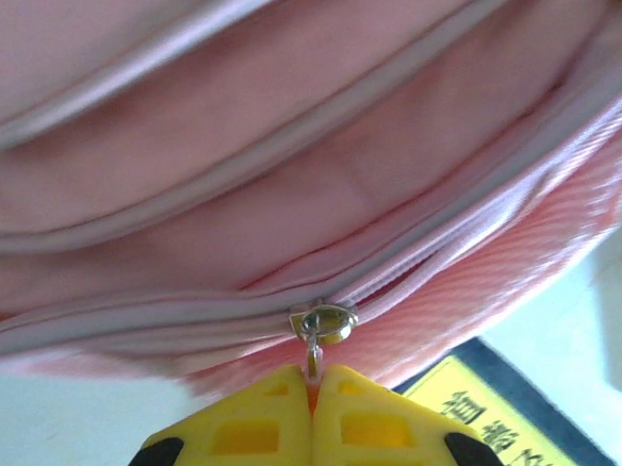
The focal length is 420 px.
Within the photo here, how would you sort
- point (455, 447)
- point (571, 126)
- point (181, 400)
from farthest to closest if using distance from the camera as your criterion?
point (181, 400) > point (571, 126) > point (455, 447)

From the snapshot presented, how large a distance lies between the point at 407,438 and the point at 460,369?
0.334ft

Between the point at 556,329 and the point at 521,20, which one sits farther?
the point at 556,329

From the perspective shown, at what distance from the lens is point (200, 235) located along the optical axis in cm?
10.8

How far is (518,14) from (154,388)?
0.170m

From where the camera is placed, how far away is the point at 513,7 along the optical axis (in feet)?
0.362

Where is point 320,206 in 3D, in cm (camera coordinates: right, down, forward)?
(0.2, -0.7, 10.9)

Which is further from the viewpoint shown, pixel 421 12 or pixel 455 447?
pixel 421 12

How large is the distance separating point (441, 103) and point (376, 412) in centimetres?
7.9

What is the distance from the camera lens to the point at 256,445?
72 mm

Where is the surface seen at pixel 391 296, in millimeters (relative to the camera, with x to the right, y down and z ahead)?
(19, 15, 101)

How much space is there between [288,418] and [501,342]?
137mm

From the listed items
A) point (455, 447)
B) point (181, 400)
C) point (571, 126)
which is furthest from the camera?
point (181, 400)

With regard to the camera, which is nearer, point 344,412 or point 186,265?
point 344,412

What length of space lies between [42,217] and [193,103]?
48mm

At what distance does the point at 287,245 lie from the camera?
108mm

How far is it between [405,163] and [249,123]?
0.041 metres

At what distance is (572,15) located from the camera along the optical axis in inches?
4.27

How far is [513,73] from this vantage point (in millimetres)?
110

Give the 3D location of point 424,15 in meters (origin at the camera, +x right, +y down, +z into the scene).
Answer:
(0.029, -0.056, 0.108)

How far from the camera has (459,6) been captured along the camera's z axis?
0.109 meters

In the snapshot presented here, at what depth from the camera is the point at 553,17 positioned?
0.109 meters

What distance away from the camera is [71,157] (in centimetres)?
10.3
